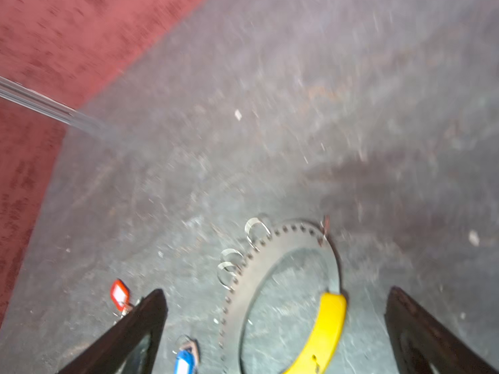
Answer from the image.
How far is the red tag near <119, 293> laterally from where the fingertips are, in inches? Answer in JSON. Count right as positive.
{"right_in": -7.7}
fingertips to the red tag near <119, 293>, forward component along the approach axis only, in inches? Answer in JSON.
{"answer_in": 5.3}
